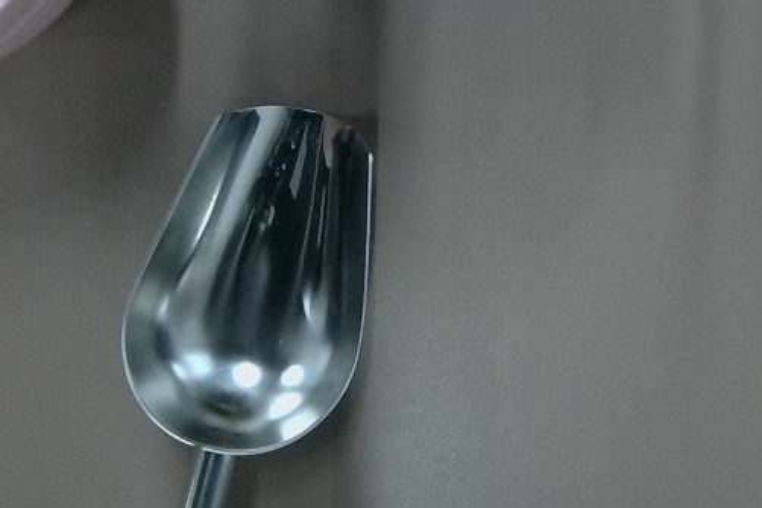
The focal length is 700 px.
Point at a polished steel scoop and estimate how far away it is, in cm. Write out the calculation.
Position in the image: (246, 294)
Edge pixels: (130, 296), (345, 391)
Size in the image = √((345 - 130)² + (391 - 296)²) = 235 px
Real size ≈ 9.9 cm
Distance = focal length · real size / size in the image = 700 · 9.9 / 235 = 29.5 cm
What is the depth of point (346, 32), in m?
0.318
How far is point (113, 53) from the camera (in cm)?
31.9
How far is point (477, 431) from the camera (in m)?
0.332
